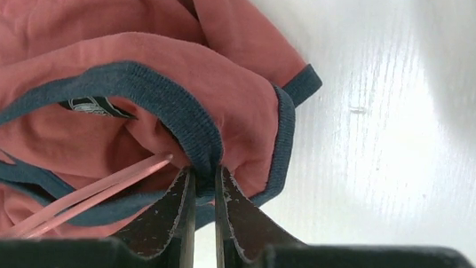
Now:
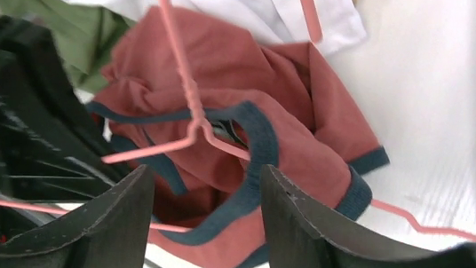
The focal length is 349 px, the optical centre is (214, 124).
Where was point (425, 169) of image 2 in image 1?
[367, 72]
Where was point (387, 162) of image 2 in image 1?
[318, 84]
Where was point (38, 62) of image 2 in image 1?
moved
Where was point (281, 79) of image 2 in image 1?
[151, 8]
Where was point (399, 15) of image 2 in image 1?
out of view
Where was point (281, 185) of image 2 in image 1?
on the gripper
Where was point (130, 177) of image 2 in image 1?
on the gripper
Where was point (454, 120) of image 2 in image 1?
out of view
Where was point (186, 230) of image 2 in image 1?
out of view
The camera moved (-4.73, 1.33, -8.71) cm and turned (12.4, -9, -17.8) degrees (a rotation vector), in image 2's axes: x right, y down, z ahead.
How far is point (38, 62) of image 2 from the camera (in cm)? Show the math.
Same point in image 1: it moved, so can't triangulate
Estimated depth ≈ 18.4 cm
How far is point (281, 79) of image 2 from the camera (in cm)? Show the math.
Same point in image 1: (151, 8)
Lens distortion: small
Corrected for the turn = (151, 8) rotated by (-12.4, 9, 17.8) degrees = (232, 83)
Shift in x = 232 − 281 = -49 px
Pixels from centre = 232 − 214 = 18 px
Depth = (focal length × move right − pixels from centre × move ahead) ÷ shift = (349 × (-4.73) − 18 × (-8.71)) ÷ (-49) = (-1650.77 − (-156.78)) ÷ (-49) = -1493.99 ÷ (-49) = 30.5 cm
